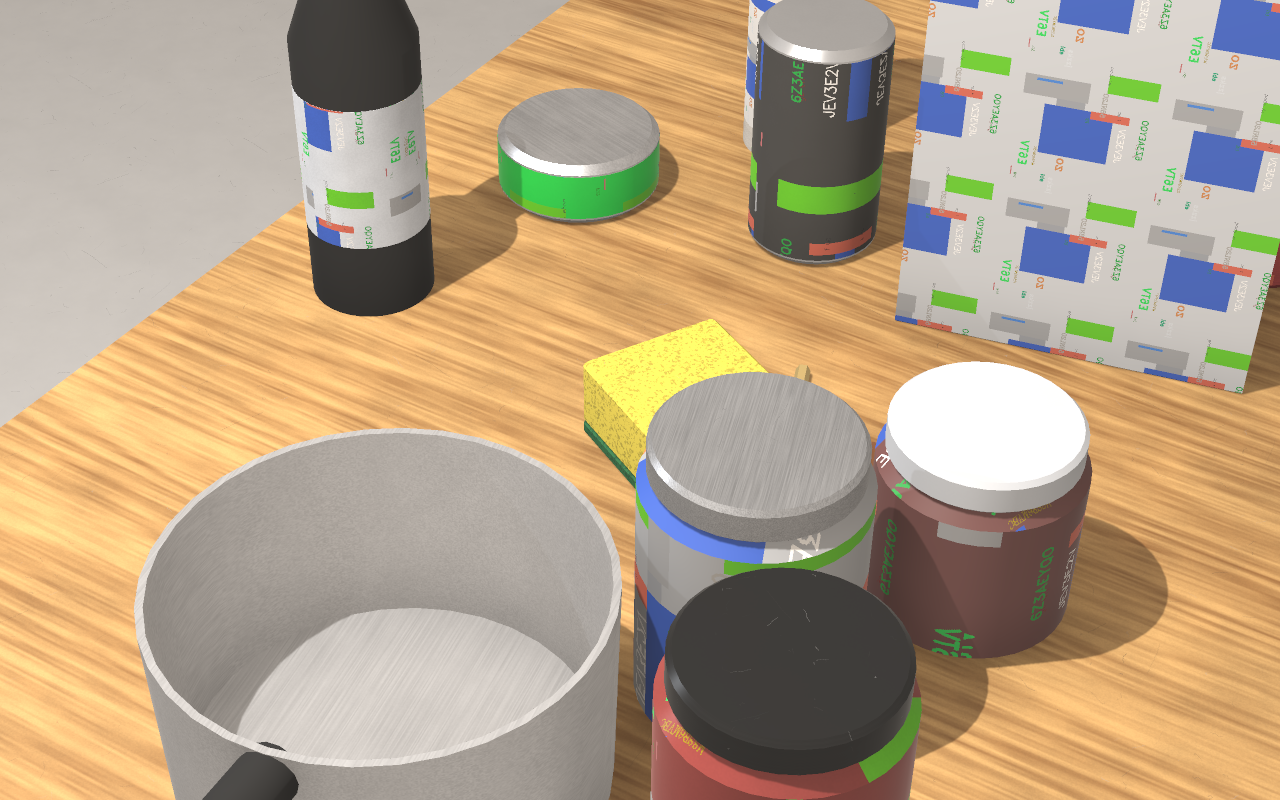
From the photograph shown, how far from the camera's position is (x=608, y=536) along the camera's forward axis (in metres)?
0.747

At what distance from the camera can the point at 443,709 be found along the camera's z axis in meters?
0.803

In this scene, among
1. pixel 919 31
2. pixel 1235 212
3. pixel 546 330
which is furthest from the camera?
pixel 919 31

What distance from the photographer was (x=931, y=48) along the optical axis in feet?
2.998

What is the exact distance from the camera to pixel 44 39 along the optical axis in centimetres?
264.8

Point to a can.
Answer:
(578, 155)

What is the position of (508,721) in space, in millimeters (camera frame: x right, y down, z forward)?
(-51, 124, 798)

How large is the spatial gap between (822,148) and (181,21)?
1.860 m

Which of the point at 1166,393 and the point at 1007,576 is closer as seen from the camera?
the point at 1007,576

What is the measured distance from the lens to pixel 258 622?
0.816 m

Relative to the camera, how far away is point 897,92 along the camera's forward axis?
3.870 feet

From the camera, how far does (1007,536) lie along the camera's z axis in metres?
0.783

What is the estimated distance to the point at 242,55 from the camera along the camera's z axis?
2.621 meters

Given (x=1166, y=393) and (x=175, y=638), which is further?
(x=1166, y=393)

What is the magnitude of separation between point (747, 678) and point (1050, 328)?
0.414 metres

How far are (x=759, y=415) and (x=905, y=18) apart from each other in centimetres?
56.5

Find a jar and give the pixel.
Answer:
(785, 693)

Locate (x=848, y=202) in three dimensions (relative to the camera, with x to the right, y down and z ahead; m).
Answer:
(0.103, -0.098, 1.022)

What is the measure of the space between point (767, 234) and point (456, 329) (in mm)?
166
